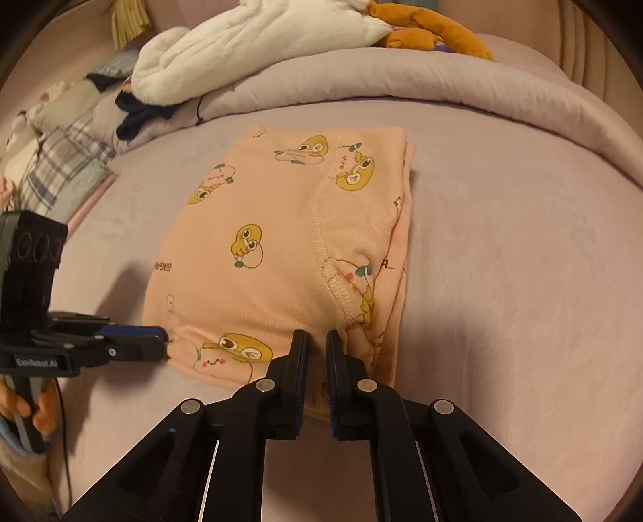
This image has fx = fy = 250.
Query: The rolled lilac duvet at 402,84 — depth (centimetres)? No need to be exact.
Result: 25 cm.
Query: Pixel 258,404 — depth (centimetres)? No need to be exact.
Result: 7 cm.
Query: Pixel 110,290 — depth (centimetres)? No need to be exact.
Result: 19 cm.
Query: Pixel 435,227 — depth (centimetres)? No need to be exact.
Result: 15 cm.
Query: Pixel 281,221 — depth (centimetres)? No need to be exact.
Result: 14 cm.
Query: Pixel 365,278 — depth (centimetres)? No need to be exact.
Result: 12 cm.
